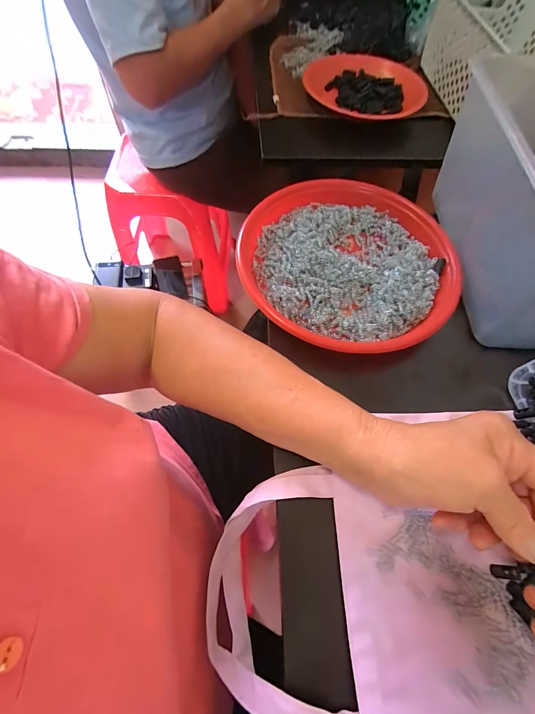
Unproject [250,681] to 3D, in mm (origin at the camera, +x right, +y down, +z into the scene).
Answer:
(-11, 218, 221)

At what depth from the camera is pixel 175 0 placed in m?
0.53

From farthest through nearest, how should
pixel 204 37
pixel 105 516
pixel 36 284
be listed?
pixel 204 37 > pixel 36 284 > pixel 105 516

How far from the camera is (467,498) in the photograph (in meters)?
0.19

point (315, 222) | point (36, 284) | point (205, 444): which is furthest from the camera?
point (205, 444)

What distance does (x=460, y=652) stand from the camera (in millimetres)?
226

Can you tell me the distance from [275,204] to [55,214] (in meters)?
1.72

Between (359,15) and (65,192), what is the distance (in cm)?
149.7

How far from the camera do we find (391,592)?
0.24 metres

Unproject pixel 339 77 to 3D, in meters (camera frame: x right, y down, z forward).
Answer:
(0.123, -0.482, 0.565)

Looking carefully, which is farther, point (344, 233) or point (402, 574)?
point (344, 233)

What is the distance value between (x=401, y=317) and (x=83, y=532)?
1.056 feet

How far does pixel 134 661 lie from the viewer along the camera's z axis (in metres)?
0.18

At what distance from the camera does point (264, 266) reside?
0.37 meters

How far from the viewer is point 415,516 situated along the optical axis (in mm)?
263

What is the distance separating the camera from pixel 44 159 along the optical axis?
1.49 metres

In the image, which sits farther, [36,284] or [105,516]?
[36,284]

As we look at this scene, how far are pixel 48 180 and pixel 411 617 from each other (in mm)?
2007

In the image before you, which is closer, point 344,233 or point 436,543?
point 436,543

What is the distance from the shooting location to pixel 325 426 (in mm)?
227

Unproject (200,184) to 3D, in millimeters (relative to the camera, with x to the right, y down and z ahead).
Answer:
(-162, -421, 801)

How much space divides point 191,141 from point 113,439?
0.74 metres

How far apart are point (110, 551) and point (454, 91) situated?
2.465 ft
